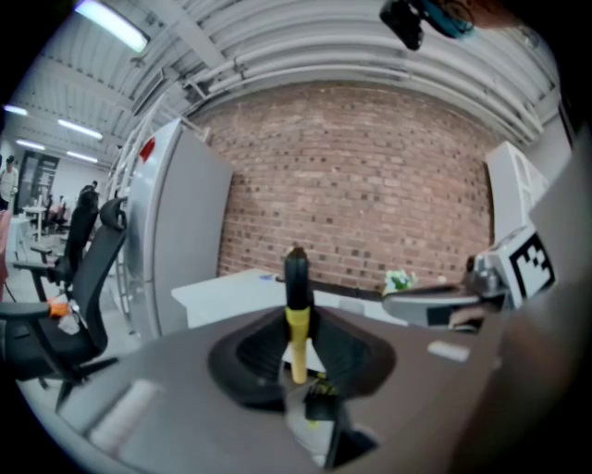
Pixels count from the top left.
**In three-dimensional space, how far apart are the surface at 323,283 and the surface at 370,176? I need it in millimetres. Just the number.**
725

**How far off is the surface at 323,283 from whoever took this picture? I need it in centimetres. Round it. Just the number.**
78

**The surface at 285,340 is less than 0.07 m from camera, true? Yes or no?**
No.

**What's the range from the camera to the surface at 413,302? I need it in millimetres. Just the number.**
105

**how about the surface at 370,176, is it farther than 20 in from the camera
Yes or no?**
Yes.

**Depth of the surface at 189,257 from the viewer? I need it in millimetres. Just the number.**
716

